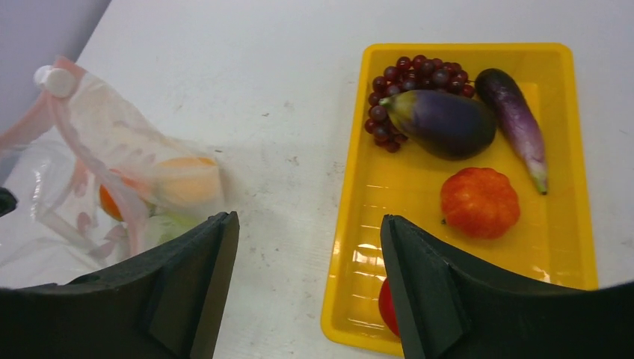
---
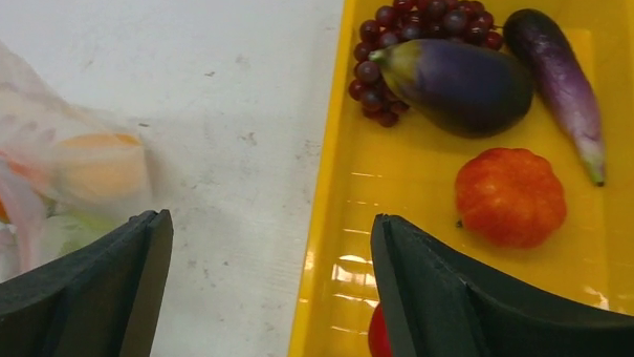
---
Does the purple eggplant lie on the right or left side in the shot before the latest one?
Right

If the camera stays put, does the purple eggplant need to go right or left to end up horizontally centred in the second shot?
Left

